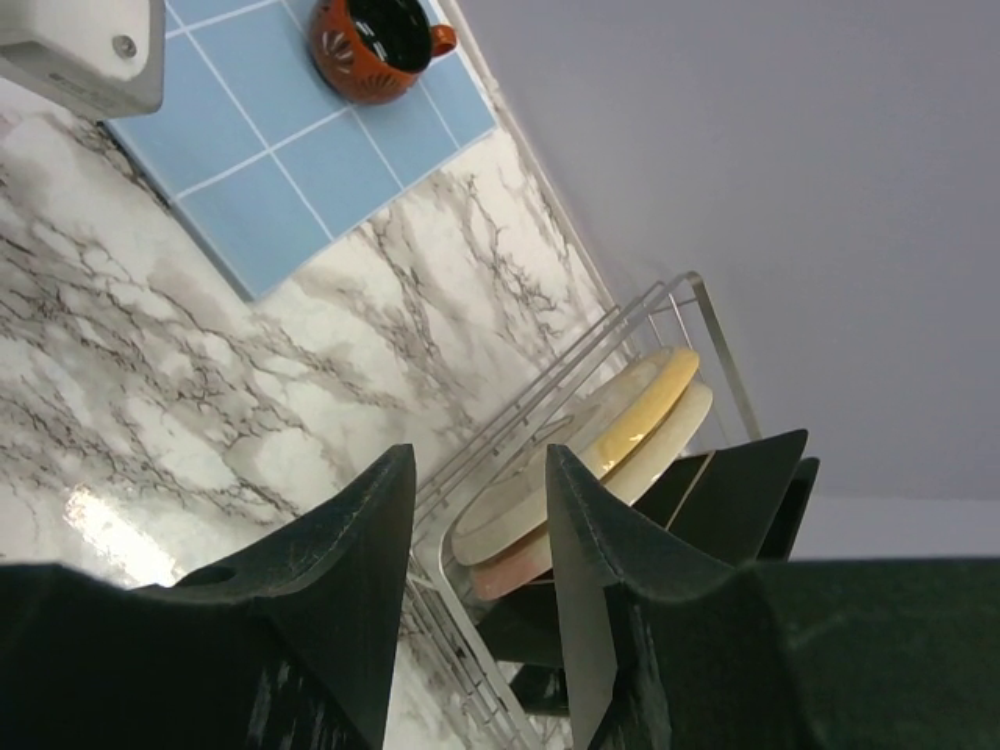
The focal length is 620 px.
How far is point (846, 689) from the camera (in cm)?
3.0
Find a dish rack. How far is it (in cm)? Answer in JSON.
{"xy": [658, 319], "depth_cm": 64.1}
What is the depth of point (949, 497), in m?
0.613
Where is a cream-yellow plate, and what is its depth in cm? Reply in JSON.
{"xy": [602, 430], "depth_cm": 33.7}
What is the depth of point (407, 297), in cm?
47.4
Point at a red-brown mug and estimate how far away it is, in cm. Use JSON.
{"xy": [360, 58], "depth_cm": 40.6}
